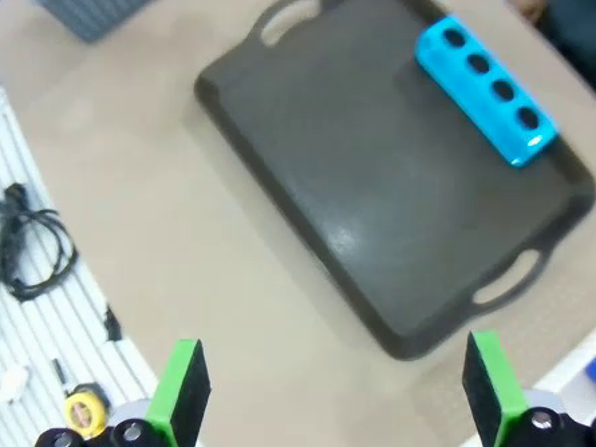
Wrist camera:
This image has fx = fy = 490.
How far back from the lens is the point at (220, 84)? Around 549 millimeters.
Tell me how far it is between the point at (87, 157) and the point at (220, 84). About 190 millimeters apart.
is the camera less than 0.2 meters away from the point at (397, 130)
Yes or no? no
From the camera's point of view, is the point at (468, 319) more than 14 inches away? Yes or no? yes
